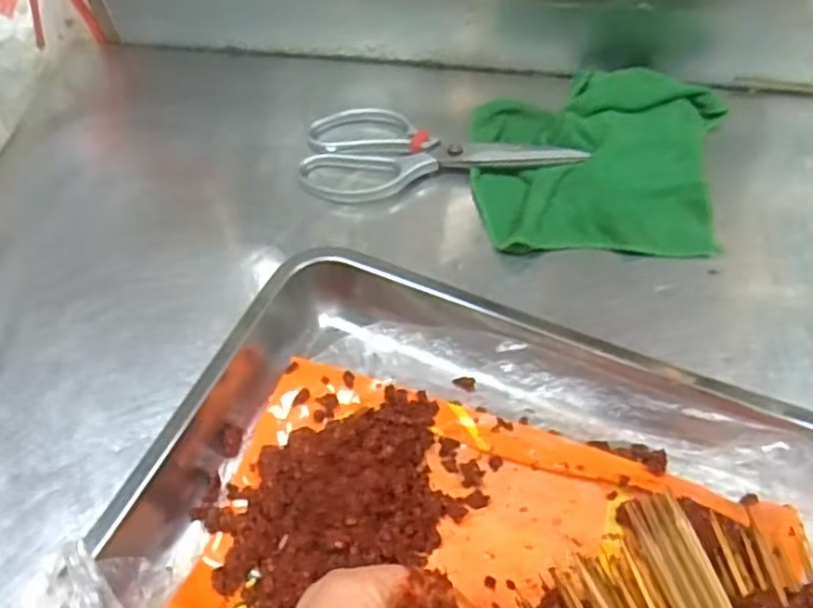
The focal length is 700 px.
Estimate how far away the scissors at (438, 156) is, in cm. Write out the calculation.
Opposite edges: (303, 160), (588, 158)
Actual span across the view ≈ 22.9 cm
Span in the image = √((588 − 303)² + (160 − 158)²) = 285 px
Distance = focal length × actual span ÷ span in the image = 700 × 22.9 ÷ 285 = 56.2 cm
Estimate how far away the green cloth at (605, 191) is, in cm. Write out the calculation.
Opposite edges: (472, 113), (726, 113)
Actual span across the view ≈ 19.6 cm
Span in the image = 726 − 472 = 254 px
Distance = focal length × actual span ÷ span in the image = 700 × 19.6 ÷ 254 = 54.0 cm
